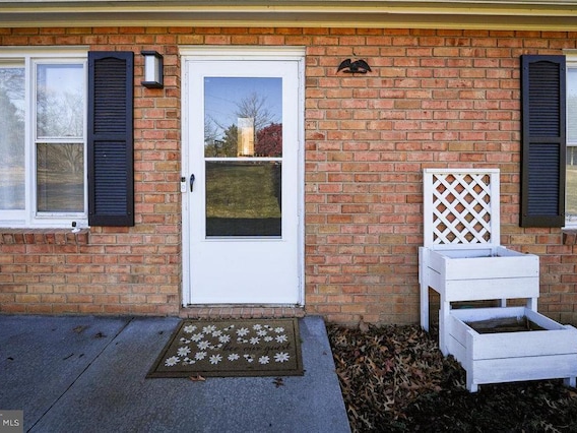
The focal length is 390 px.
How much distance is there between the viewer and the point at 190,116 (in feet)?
11.1

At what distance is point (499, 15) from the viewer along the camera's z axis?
10.2 ft

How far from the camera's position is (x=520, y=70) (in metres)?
3.35

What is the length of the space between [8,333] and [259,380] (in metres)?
2.08

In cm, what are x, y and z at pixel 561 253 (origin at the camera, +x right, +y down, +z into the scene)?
(235, 32, 342)

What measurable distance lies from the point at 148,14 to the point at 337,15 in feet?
4.92

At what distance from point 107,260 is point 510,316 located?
127 inches

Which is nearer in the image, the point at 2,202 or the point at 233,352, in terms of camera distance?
the point at 233,352

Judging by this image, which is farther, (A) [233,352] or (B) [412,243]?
(B) [412,243]

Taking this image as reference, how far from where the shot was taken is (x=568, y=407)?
2.34m

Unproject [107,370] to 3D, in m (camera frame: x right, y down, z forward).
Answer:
(-1.16, 0.99, 2.47)

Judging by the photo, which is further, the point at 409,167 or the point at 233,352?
the point at 409,167

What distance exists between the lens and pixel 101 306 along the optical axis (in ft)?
10.9

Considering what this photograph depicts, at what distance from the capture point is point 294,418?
80.9 inches

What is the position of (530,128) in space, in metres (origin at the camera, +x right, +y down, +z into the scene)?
(2.04, -0.74, 3.34)

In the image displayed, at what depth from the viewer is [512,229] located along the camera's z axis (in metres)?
3.40

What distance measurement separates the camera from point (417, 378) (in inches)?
103

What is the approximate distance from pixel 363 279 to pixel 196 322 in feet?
4.75

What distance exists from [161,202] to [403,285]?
2.19 meters

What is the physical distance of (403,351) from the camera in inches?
117

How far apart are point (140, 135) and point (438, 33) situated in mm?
2655
